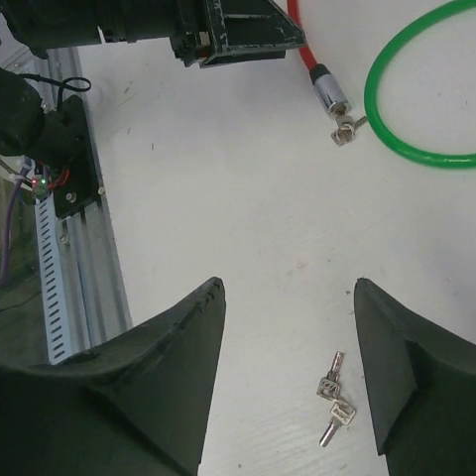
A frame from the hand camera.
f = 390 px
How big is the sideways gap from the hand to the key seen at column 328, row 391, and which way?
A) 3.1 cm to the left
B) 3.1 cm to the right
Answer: B) 3.1 cm to the right
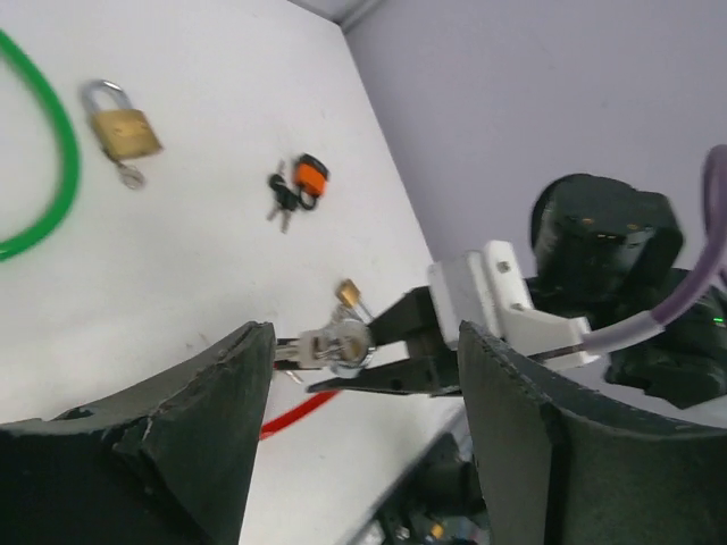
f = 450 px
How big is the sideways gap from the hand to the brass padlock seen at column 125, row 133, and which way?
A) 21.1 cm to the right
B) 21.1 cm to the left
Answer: B) 21.1 cm to the left
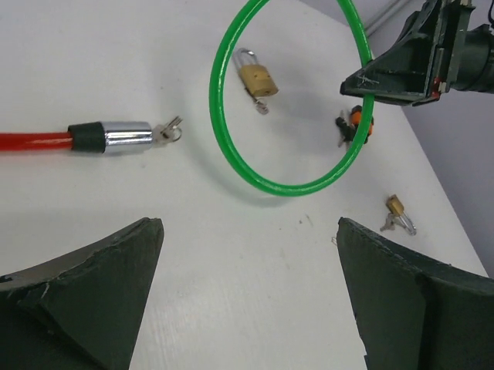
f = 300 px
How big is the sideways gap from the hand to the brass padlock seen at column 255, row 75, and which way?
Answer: 0.6 cm to the right.
